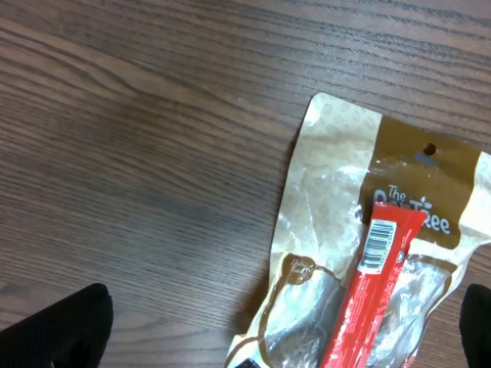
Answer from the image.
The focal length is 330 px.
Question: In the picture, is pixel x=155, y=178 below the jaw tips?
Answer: no

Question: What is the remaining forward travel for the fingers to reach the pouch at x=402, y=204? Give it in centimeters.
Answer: 10.2 centimetres

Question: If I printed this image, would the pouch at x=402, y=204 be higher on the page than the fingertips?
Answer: yes

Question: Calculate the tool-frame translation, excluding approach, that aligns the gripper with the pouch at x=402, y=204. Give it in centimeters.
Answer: 7.3 centimetres right / 2.6 centimetres down

